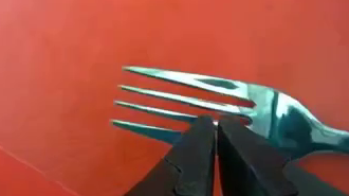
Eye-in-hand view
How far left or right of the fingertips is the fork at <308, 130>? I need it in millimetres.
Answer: 36 right
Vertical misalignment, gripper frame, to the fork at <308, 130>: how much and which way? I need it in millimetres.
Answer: 10 down
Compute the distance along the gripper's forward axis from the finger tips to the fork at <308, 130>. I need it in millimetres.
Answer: 17
